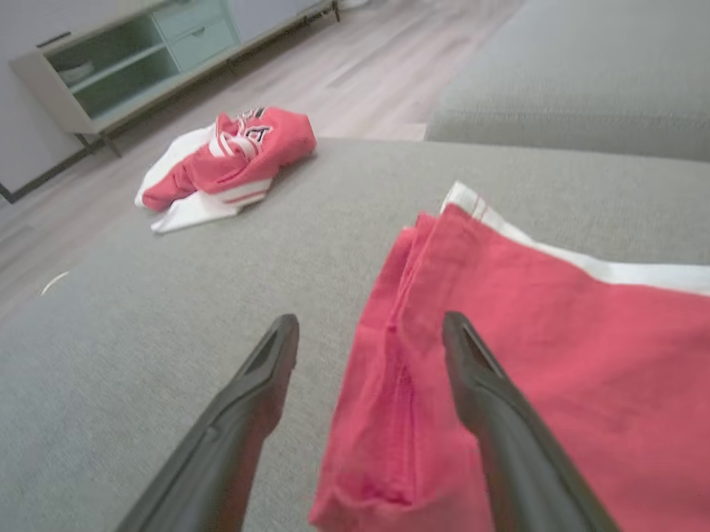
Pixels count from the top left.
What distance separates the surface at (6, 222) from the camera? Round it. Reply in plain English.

Roughly 1.7 m.

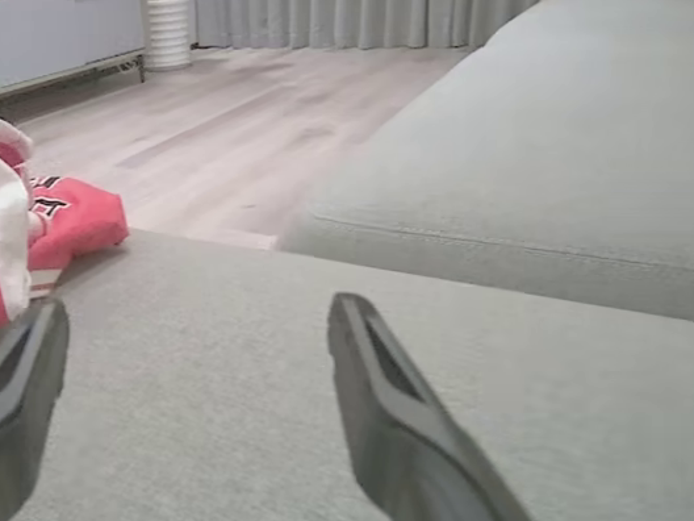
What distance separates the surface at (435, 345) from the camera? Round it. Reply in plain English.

Roughly 0.4 m.

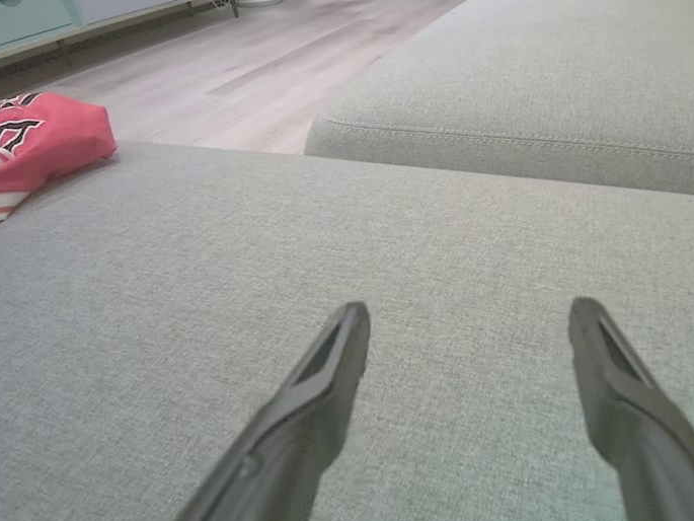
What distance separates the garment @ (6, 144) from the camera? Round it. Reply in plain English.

Roughly 0.4 m.

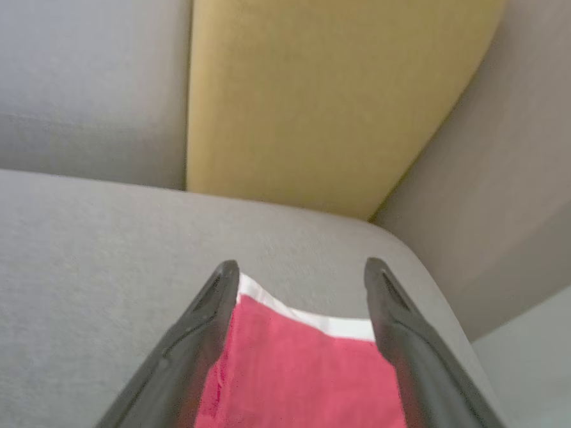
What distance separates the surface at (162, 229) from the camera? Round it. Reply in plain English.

Roughly 0.3 m.

